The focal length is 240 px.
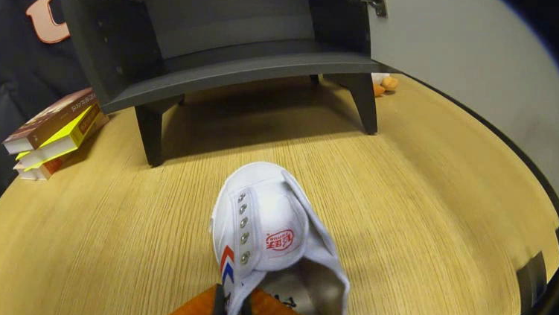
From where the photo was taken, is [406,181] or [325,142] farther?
[325,142]

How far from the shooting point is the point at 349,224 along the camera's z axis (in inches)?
8.97

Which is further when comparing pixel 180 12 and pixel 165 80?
pixel 180 12

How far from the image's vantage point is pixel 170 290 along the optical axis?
169 mm

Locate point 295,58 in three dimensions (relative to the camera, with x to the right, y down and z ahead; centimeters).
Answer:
(2.5, -14.8, 29.5)

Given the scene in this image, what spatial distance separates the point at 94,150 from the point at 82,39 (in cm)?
29.0

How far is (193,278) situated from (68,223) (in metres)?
0.216

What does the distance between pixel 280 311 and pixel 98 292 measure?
197 millimetres

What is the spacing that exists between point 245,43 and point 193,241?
44.6cm

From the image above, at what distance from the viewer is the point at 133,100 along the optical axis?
0.777 ft

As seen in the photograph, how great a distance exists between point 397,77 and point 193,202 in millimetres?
644

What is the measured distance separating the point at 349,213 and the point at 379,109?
0.927 feet

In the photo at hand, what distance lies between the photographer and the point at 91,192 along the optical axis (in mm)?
277

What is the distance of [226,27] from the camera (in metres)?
0.435

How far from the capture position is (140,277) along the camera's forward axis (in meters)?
0.176

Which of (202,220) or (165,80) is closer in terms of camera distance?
(202,220)

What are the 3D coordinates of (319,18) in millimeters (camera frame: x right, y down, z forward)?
(94, -316, 406)

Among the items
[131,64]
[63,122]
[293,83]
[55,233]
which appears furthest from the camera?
[293,83]

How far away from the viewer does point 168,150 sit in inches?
13.72

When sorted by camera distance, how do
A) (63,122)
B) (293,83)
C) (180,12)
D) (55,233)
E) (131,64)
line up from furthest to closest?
(293,83), (180,12), (63,122), (131,64), (55,233)

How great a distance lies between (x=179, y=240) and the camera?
214 millimetres

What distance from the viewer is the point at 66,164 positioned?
347 mm

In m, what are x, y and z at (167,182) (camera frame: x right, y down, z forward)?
(-0.143, 0.035, 0.286)
